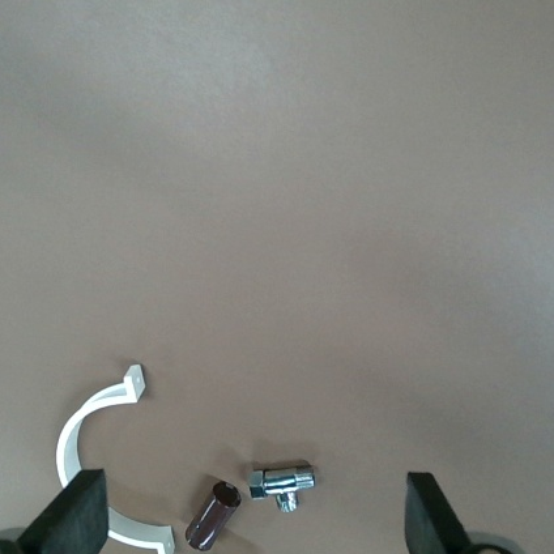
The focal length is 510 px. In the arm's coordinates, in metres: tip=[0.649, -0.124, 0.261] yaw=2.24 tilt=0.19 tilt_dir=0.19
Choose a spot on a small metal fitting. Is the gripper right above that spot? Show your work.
Small metal fitting: pixel (281, 482)
Going straight down, the gripper lands at: (303, 301)
Gap right in the picture ~ -0.021 m
Gap up in the picture ~ -0.165 m
Picture right, in the arm's axes = (cos(yaw), sin(yaw)) = (cos(2.24), sin(2.24)) = (-0.620, 0.784)
Picture up, in the arm's axes = (-sin(yaw), cos(yaw)) = (-0.784, -0.620)
Move = gap right * picture right + gap up * picture up = -0.021 * (-0.620, 0.784) + (-0.165) * (-0.784, -0.620) = (0.142, 0.086) m
Goal = tip + move = (0.649, -0.124) + (0.142, 0.086) = (0.791, -0.038) m
Length of the move = sqrt(0.142**2 + 0.086**2) = 0.166 m
Lined up (within 0.02 m)? 0.166 >= 0.02, so no
